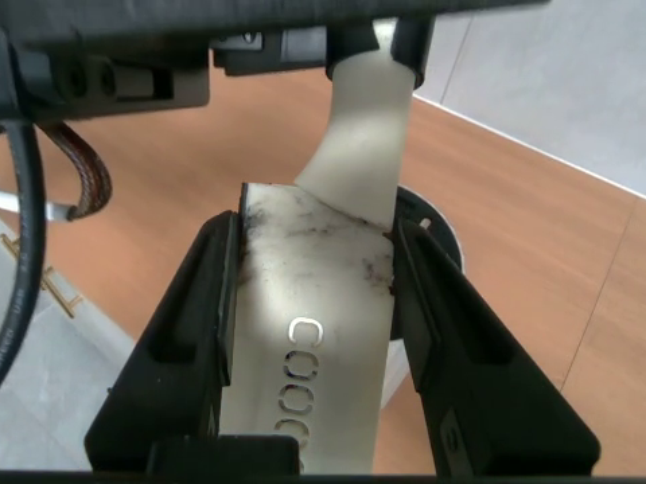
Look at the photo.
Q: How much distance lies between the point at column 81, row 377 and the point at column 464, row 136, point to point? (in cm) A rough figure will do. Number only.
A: 121
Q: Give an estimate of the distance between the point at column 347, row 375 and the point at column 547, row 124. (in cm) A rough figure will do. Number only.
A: 66
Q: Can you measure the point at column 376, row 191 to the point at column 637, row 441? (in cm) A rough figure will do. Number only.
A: 49
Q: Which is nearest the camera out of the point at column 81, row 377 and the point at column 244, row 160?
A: point at column 244, row 160
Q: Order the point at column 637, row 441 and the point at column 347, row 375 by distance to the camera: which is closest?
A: point at column 347, row 375
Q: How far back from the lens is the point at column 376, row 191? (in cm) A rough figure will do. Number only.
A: 13
